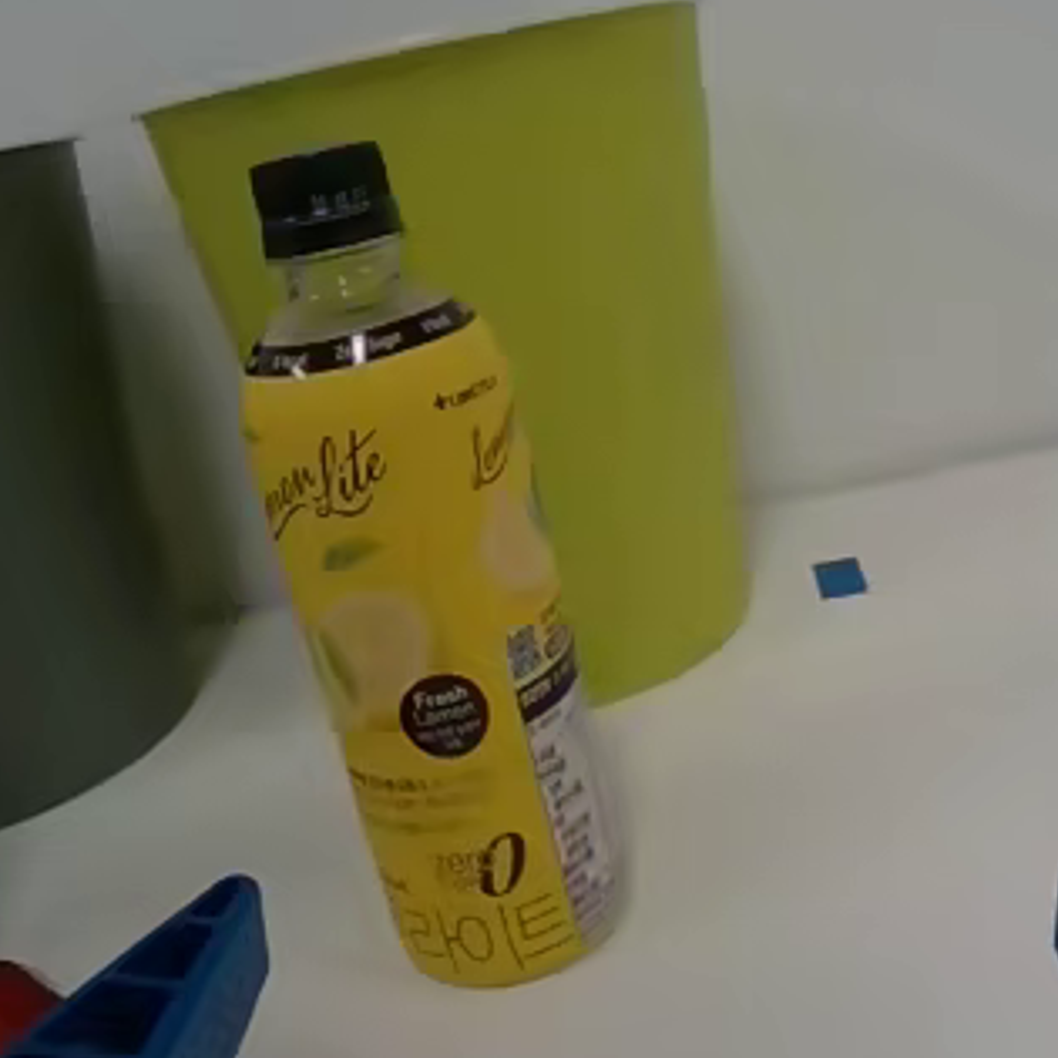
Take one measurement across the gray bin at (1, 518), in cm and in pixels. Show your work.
Real size ≈ 23.8 cm
Edge pixels: (48, 142), (48, 807)
Size in the image = 807 − 142 = 665 px
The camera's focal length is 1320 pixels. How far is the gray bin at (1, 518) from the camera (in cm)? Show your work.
Distance from the camera = focal length × real size ÷ size in the image = 1320 × 23.8 ÷ 665 = 47.2 cm
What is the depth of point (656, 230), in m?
0.435
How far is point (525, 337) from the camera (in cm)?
41.9
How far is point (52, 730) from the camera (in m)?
0.477
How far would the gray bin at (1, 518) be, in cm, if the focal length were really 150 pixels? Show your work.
Distance from the camera = focal length × real size ÷ size in the image = 150 × 23.8 ÷ 665 = 5.4 cm
